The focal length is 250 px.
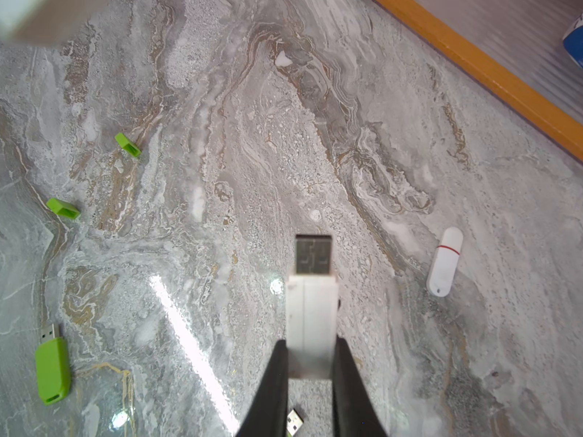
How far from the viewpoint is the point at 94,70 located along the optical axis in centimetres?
30.1

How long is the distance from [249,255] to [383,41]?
0.27m

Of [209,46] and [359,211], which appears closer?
[359,211]

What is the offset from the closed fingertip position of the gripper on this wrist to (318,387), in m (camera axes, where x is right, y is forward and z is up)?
(0.000, -0.026, 0.004)

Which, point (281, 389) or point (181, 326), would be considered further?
point (181, 326)

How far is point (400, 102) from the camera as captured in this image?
0.823ft

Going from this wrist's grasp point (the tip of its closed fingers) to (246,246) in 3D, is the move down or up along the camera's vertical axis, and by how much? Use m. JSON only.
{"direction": "up", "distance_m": 0.025}

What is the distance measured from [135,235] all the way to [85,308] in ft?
0.23

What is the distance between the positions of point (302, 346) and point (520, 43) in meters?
0.37

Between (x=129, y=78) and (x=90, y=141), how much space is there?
80 millimetres

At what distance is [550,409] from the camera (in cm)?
17.4

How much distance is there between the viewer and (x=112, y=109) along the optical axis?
0.929 feet

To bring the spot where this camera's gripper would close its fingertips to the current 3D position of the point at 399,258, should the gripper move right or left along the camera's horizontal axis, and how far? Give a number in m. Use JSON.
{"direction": "right", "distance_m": 0.090}

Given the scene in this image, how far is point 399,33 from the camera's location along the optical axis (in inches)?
10.76

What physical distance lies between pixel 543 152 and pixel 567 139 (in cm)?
2.1

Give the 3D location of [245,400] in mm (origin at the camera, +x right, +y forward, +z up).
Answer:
(-35, 198, -133)

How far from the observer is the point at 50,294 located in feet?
0.78

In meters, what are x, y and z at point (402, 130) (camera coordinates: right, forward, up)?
(0.114, 0.243, 0.084)

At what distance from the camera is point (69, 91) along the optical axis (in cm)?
29.5

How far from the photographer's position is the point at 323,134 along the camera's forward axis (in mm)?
251

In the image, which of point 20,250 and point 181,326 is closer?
point 181,326

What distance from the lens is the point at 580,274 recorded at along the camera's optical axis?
7.59 inches

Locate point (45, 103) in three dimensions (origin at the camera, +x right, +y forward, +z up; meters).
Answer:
(-0.276, 0.294, 0.121)

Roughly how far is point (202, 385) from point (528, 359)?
10.22 inches

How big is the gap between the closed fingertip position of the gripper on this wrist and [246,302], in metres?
0.13

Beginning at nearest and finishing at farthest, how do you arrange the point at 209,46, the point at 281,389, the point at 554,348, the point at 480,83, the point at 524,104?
the point at 281,389, the point at 554,348, the point at 524,104, the point at 480,83, the point at 209,46

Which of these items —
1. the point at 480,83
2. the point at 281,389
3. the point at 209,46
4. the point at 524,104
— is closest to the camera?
the point at 281,389
